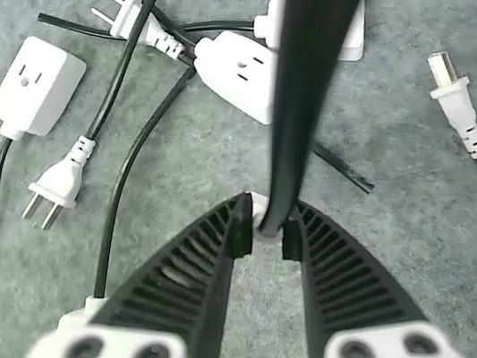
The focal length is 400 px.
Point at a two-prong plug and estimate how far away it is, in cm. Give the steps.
Position in the image: (58, 185)
Opposite edges: (48, 168), (76, 197)
Apparent span = √((76 - 48)² + (197 - 168)²) = 40 px
Physical span ≈ 2.1 cm
Depth = focal length × physical span / apparent span = 400 × 2.1 / 40 = 21.0 cm
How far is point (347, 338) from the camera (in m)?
0.07
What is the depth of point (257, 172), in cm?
21.2
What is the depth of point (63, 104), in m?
0.23
